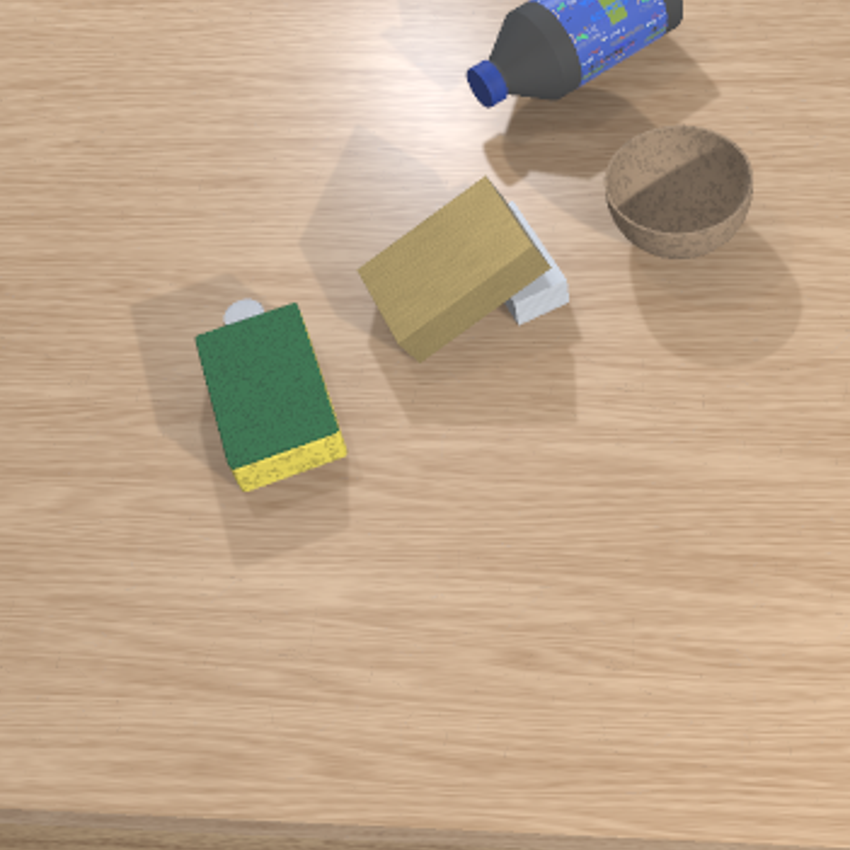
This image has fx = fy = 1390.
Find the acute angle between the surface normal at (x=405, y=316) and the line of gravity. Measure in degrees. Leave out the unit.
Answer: 19
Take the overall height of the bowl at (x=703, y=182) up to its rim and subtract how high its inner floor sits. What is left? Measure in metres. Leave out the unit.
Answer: 0.045
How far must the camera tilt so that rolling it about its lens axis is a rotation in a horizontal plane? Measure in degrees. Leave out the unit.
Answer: 34
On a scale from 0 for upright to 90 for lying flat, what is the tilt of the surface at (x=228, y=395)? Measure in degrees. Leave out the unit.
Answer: 90
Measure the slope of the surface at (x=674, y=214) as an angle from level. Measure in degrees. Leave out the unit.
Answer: 0
